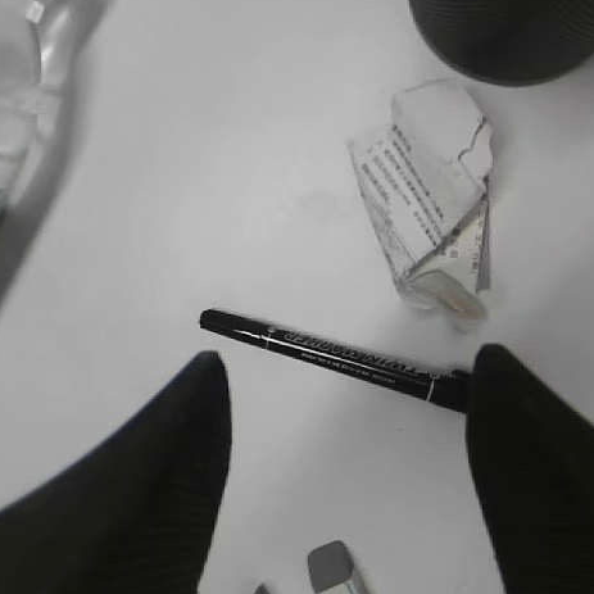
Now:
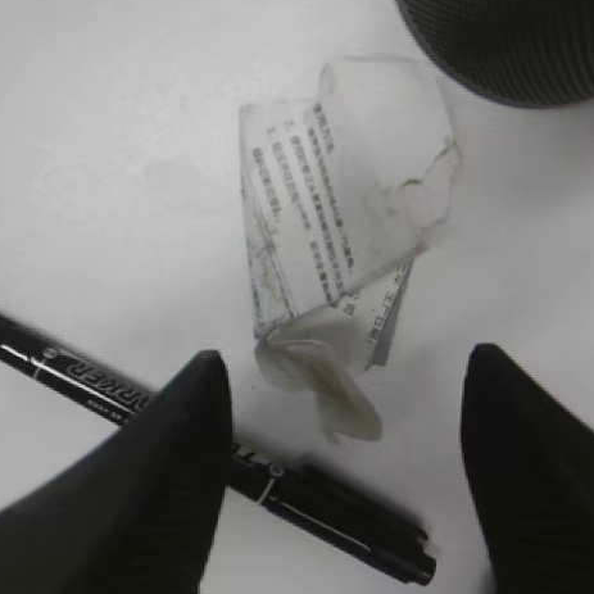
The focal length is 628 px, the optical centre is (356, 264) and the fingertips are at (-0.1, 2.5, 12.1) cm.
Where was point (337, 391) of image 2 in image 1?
[459, 308]
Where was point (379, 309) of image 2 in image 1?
[474, 248]
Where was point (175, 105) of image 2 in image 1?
[306, 156]
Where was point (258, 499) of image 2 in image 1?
[426, 398]
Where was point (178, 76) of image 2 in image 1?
[304, 136]
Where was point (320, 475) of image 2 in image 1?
[464, 375]
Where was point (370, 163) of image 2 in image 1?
[435, 149]
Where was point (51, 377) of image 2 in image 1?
[276, 345]
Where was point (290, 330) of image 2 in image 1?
[416, 273]
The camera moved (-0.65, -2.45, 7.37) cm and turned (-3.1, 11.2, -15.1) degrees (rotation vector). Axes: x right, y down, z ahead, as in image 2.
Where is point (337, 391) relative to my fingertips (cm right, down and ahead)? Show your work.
Same point in image 1: (459, 308)
Lens distortion: small
With the camera's turn undone = (459, 308) rotated by (3.1, -11.2, 15.1) degrees = (326, 283)
Shift in y = 283 - 391 = -108 px
Pixels from centre = 283 - 264 = 19 px
Depth = (focal length * move down - pixels from centre * move ahead) / shift = (628 * (-2.45) - 19 * 7.37) / (-108) = (-1538.6 - 140.03) / (-108) = -1678.63 / (-108) = 15.5 cm
Right of the camera = (x - centre x) * depth / focal length = (337 - 356) * 15.5 / 628 = -0.5 cm
Down from the camera = (y - centre y) * depth / focal length = (391 - 264) * 15.5 / 628 = 3.1 cm
From the fingertips = (right, down, depth) - fingertips = (-0.5, 3.1, 15.5) - (-0.1, 2.5, 12.1) = (-0.4, 0.6, 3.4) cm
Between the fingers? no
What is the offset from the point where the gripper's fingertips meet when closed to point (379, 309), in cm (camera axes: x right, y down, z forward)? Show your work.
Same point in image 1: (474, 248)
Lens distortion: small
With the camera's turn undone = (474, 248) rotated by (3.1, -11.2, 15.1) degrees = (356, 230)
Shift in y = 230 - 309 = -79 px
Pixels from centre = 230 - 264 = -34 px
Depth = (focal length * move down - pixels from centre * move ahead) / shift = (628 * (-2.45) - (-34) * 7.37) / (-79) = (-1538.6 - (-250.58)) / (-79) = -1288.02 / (-79) = 16.3 cm
Right of the camera = (x - centre x) * depth / focal length = (379 - 356) * 16.3 / 628 = 0.6 cm
Down from the camera = (y - centre y) * depth / focal length = (309 - 264) * 16.3 / 628 = 1.2 cm
From the fingertips = (right, down, depth) - fingertips = (0.6, 1.2, 16.3) - (-0.1, 2.5, 12.1) = (0.7, -1.3, 4.2) cm
Between the fingers? no
